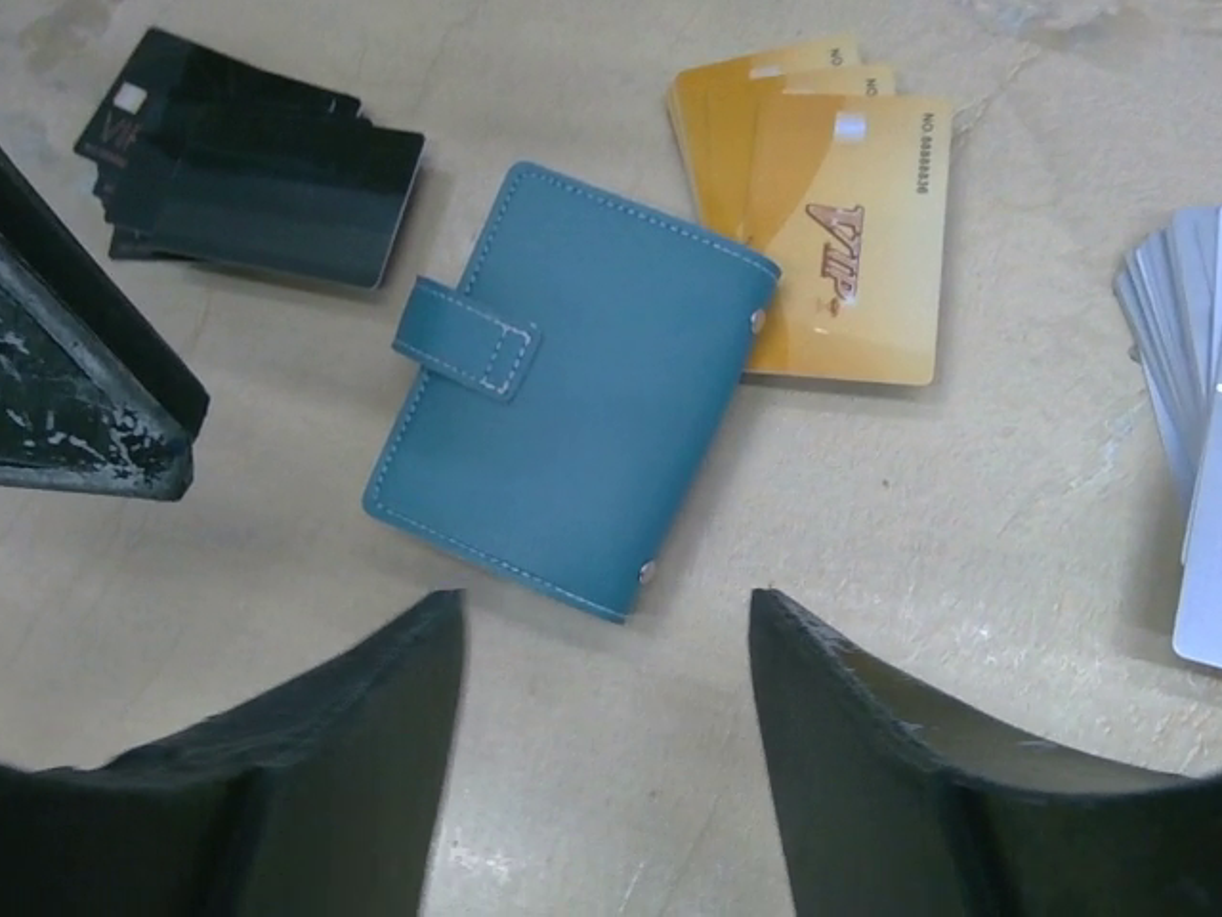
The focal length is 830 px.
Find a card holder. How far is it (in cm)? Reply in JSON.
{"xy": [579, 352], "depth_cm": 21.7}
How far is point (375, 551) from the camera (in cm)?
24.7
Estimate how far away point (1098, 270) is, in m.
0.227
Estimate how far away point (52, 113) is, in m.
0.306
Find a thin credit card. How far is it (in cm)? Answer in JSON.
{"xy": [850, 157], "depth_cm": 23.3}
